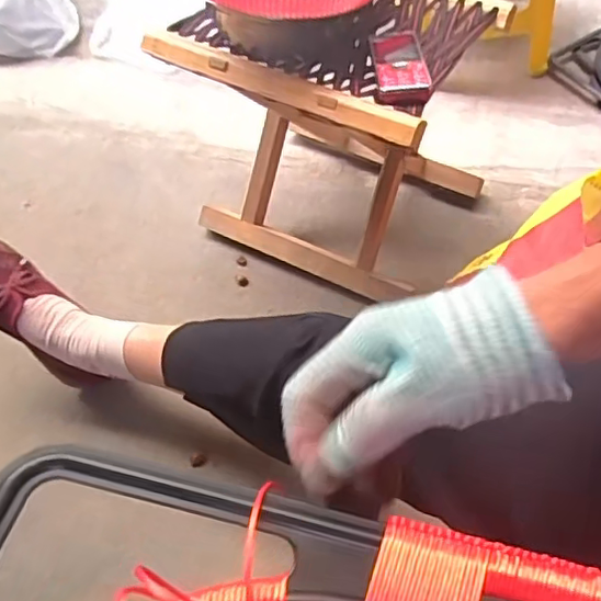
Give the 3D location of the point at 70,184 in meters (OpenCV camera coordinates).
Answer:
(-0.364, -0.181, 1.101)

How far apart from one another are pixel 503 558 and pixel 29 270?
26.57 inches

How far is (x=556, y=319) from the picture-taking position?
0.263 m

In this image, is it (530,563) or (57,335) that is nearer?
(530,563)

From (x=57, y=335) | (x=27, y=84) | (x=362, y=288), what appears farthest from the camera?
(x=27, y=84)

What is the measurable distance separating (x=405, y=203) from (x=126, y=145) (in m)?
0.473

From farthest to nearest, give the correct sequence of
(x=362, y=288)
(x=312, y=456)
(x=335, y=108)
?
1. (x=362, y=288)
2. (x=335, y=108)
3. (x=312, y=456)

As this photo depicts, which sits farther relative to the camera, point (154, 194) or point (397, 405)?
point (154, 194)

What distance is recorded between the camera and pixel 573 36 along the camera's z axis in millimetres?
1239

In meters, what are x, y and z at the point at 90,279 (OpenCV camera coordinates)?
(-0.298, -0.027, 0.965)

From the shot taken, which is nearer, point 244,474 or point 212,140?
point 244,474

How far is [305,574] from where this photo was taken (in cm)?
25.2

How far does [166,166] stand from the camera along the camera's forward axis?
1.088 metres

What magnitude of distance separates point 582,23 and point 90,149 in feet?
3.115

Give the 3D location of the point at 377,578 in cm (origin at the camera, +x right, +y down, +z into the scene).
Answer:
(3.2, 11.5, 25.0)

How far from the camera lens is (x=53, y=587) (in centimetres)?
70.5

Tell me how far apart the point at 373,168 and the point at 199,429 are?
522mm

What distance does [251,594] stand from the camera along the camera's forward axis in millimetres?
246

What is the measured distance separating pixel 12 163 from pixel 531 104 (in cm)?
89.6

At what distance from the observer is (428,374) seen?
249 mm

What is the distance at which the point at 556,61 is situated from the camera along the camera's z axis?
117.9 centimetres

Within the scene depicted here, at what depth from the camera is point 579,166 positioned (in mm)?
1044

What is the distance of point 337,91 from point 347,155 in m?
0.397
